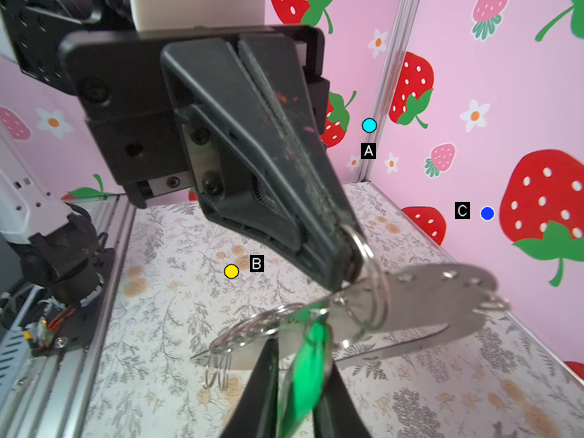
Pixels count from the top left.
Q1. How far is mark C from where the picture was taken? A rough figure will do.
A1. 53 centimetres

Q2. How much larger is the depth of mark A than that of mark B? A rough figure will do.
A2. 29 centimetres

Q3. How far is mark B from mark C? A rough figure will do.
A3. 56 centimetres

